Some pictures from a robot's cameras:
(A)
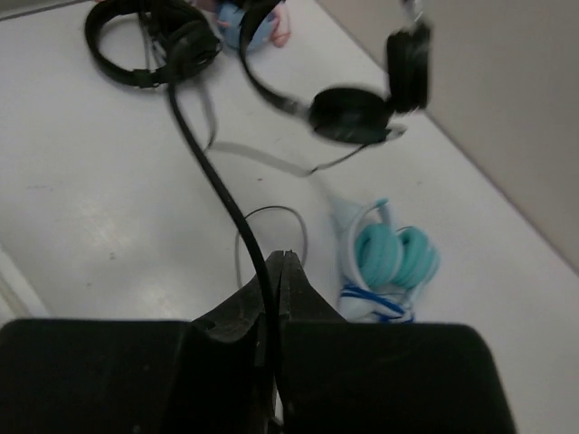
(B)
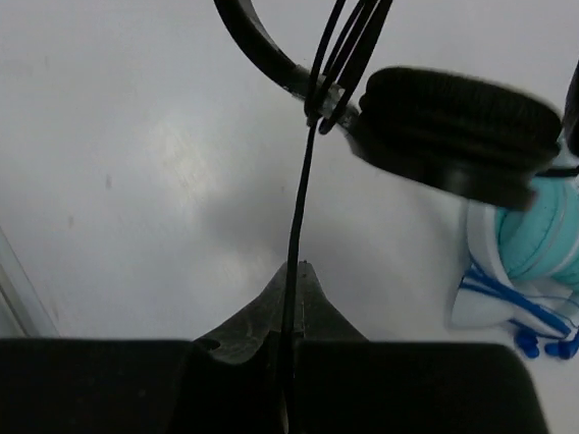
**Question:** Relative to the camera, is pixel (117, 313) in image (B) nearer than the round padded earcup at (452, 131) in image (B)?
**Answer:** nope

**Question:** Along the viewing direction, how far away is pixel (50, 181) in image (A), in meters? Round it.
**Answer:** 0.44m

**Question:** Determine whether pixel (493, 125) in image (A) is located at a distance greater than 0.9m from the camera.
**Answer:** nope

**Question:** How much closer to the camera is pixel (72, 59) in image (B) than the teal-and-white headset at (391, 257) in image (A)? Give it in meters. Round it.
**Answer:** 0.12m

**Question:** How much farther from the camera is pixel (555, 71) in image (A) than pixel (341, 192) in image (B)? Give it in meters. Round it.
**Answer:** 0.18m

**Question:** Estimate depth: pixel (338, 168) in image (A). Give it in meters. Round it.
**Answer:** 0.59m

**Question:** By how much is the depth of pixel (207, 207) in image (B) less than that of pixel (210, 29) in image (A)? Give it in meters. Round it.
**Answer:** 0.21m

